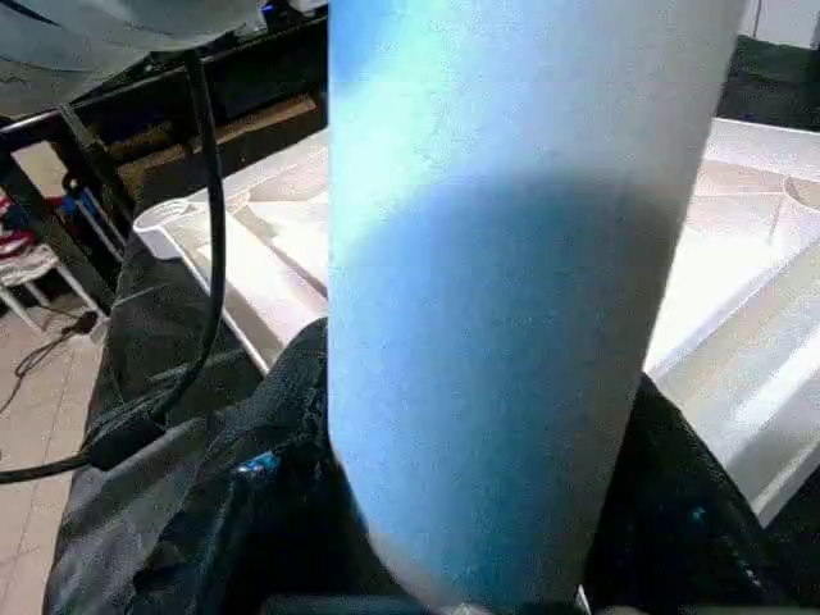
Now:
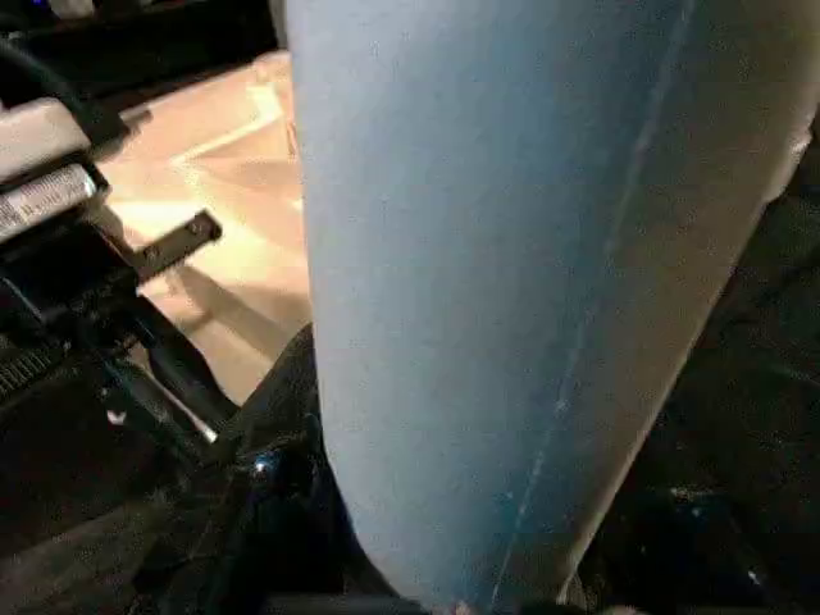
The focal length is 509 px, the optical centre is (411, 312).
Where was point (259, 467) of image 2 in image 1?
on the gripper
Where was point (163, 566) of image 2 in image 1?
on the gripper
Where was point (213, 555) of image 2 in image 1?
on the gripper
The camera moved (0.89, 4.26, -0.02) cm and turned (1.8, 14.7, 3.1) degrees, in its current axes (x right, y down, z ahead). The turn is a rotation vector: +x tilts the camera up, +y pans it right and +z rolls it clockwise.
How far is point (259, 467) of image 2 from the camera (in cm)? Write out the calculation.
In image 1: it moves with the camera, so can't triangulate
Depth by eye ≈ 6.6 cm
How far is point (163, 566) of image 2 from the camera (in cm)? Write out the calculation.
In image 1: it moves with the camera, so can't triangulate
Depth by eye ≈ 5.5 cm
